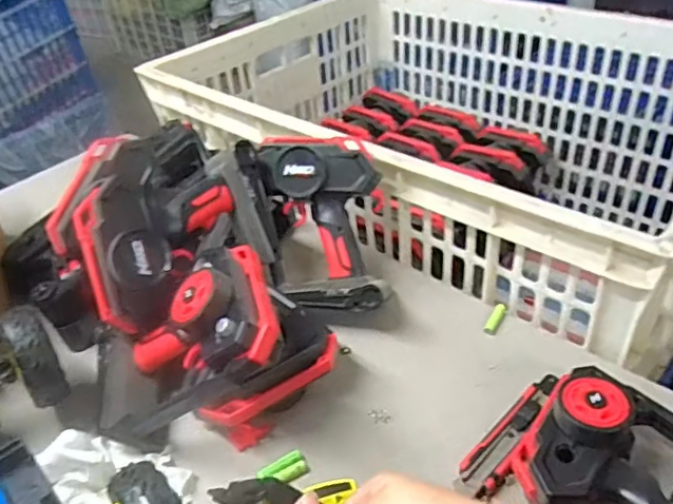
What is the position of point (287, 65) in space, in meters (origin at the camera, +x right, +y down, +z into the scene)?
(-0.098, -0.371, 1.196)

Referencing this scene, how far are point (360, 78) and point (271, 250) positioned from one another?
2.829 ft

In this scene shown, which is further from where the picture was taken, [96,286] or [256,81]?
[256,81]

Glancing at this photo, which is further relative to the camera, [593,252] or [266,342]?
[593,252]

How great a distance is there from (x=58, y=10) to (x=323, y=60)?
96.5 centimetres

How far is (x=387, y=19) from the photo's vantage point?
4.428ft

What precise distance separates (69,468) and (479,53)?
1070mm

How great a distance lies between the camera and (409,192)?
0.702 metres

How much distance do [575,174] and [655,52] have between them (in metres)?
0.278

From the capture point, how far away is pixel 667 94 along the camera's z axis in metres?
1.026

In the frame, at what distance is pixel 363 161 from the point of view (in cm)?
65.1

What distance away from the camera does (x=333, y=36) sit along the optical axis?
50.16 inches

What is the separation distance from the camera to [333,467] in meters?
0.541

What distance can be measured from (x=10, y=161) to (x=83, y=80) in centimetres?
35.1

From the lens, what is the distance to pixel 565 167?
1.221 meters

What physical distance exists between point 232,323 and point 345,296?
18.8 cm

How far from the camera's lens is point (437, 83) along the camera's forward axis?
134.7cm

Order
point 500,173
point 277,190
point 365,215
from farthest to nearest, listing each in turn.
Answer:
point 500,173 → point 365,215 → point 277,190

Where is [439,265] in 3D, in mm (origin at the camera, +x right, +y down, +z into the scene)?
(126, 16, 738)

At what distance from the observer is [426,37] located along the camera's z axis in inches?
51.54

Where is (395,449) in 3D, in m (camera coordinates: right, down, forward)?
(0.053, 0.180, 0.546)

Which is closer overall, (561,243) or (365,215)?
(561,243)

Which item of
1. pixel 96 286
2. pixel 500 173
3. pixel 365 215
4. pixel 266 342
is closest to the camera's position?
pixel 266 342
